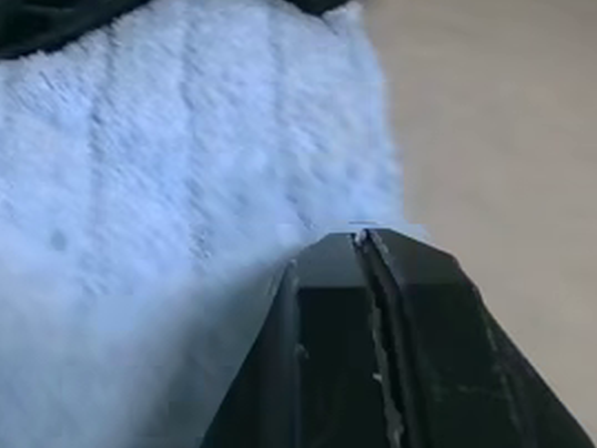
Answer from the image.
camera depth of pixel (231, 242):
103 mm.
3D dist pixel (103, 273) to pixel (231, 242):
16 mm.
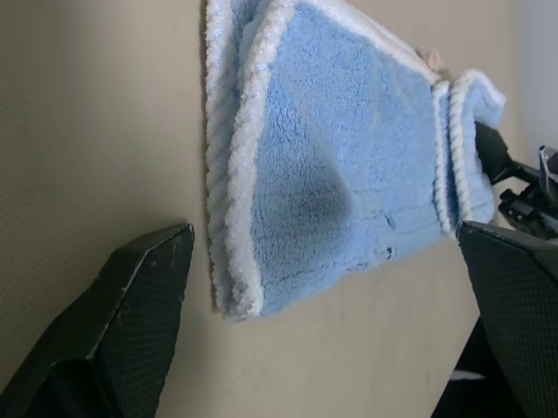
camera depth of pixel (43, 278):
79 mm.
3D dist pixel (304, 117) to pixel (7, 295):
87 mm.
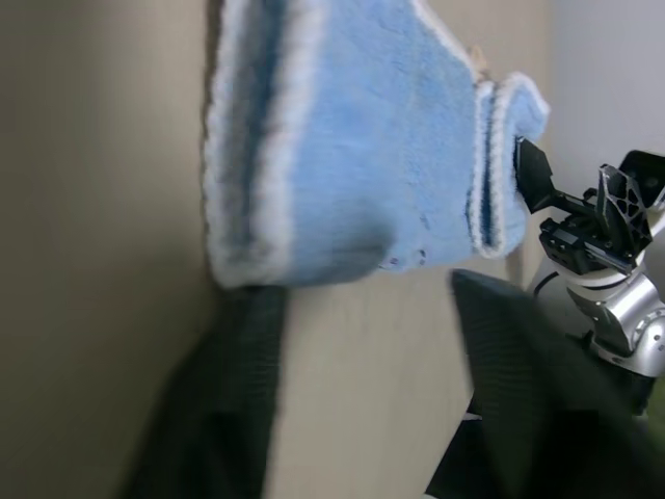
camera depth of pixel (126, 63):
76 mm.
3D dist pixel (126, 63) to pixel (222, 225):
36 mm.
